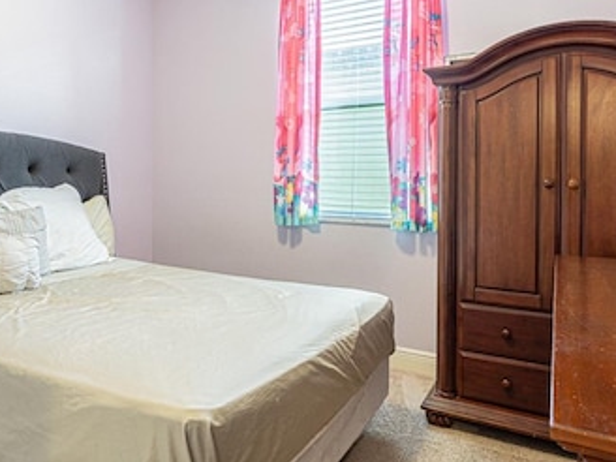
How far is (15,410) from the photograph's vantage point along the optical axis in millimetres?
1245

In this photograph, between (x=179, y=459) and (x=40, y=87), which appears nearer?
(x=179, y=459)

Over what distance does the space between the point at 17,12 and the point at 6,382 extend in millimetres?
2308

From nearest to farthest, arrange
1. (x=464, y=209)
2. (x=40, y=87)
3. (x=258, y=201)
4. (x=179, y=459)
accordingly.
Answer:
1. (x=179, y=459)
2. (x=464, y=209)
3. (x=40, y=87)
4. (x=258, y=201)

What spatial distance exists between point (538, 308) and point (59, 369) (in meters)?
1.83

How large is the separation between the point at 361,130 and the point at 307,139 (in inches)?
12.7

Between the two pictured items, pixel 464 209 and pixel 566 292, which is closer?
pixel 566 292

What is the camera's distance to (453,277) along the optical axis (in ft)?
8.03

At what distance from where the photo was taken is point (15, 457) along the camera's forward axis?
48.8 inches

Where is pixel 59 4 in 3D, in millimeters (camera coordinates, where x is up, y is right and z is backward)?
(1393, -1523, -2886)

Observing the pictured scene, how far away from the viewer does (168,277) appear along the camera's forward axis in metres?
2.34

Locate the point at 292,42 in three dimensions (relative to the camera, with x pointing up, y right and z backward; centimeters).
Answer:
(117, -11, -316)

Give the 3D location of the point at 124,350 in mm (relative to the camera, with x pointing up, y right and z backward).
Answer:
(-322, -500, -1381)

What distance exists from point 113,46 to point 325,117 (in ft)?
5.05

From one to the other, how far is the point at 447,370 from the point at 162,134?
2.47 m

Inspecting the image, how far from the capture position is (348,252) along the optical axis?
3229 mm

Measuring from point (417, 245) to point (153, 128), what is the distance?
2064mm

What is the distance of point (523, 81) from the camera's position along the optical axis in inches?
88.9

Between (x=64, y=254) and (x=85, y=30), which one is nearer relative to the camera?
(x=64, y=254)

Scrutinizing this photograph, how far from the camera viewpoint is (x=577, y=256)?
7.24 ft

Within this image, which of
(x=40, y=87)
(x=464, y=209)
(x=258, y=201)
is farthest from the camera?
(x=258, y=201)

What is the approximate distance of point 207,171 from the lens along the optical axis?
3595mm

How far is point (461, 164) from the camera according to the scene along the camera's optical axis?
239 cm
